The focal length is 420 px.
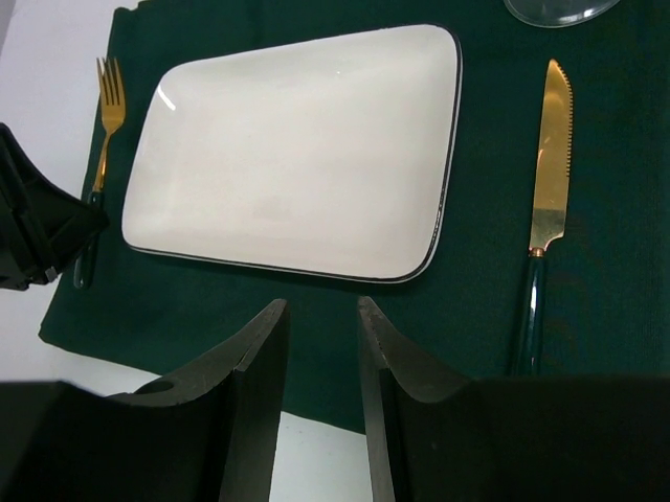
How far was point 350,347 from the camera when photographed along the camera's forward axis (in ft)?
0.818

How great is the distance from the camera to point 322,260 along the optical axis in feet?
0.815

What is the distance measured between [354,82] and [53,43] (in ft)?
1.456

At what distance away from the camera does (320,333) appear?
0.260m

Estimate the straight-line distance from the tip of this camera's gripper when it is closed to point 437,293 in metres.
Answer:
0.104

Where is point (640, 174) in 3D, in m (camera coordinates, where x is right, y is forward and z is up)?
(0.147, 0.199, 0.039)

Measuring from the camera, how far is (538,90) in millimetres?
229

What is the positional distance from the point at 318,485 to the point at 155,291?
19.2 centimetres

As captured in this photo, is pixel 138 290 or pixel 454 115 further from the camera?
pixel 138 290

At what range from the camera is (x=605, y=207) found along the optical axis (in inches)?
8.00

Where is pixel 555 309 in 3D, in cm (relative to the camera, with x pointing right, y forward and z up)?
(10.9, 20.5, -2.7)

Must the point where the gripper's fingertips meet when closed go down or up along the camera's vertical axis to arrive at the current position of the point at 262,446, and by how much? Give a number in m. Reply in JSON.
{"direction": "down", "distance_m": 0.026}

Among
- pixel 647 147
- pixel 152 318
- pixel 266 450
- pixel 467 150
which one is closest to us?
pixel 266 450

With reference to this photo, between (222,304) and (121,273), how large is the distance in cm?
11.6

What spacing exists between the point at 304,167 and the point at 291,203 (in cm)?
2.6

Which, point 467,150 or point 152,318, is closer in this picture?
point 467,150

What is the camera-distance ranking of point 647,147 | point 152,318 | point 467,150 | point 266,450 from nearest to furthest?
point 266,450 < point 647,147 < point 467,150 < point 152,318

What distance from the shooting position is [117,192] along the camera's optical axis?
0.374m

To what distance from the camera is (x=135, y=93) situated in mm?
390

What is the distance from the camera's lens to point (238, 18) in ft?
1.136

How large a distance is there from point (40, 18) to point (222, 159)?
424 mm

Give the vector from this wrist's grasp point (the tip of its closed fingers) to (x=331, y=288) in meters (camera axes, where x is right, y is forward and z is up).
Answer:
(0.002, 0.114, -0.002)

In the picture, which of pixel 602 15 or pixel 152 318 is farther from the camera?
pixel 152 318

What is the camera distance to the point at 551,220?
8.38 inches

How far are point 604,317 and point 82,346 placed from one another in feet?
1.254

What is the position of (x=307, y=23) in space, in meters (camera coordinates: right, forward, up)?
(-0.023, 0.312, 0.175)

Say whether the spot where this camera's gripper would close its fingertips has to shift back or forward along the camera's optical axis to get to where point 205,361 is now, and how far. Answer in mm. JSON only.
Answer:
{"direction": "back", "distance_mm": 59}
